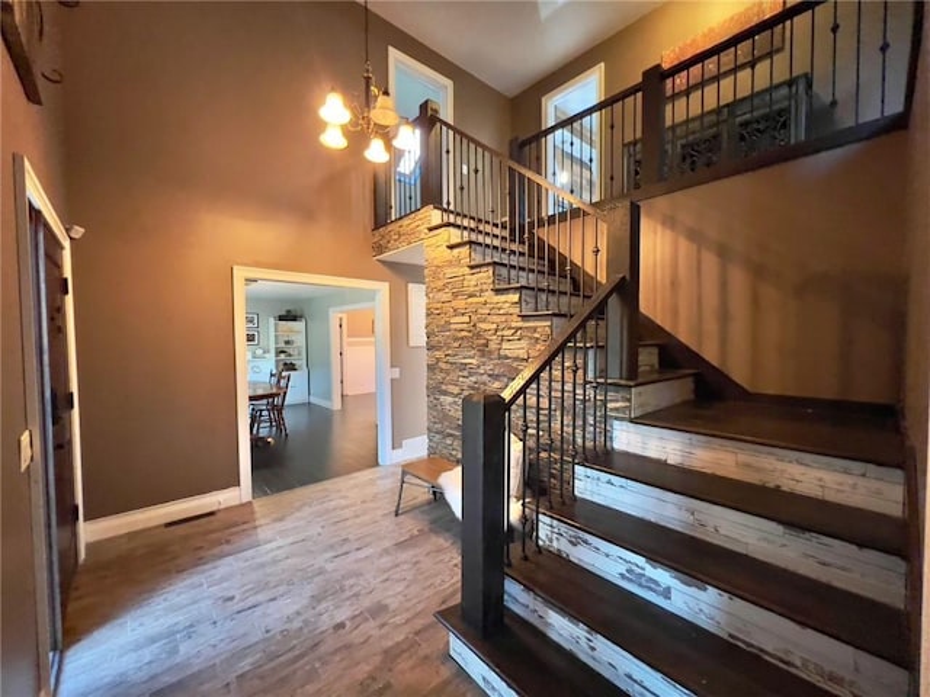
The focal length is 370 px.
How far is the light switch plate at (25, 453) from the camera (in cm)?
130.3
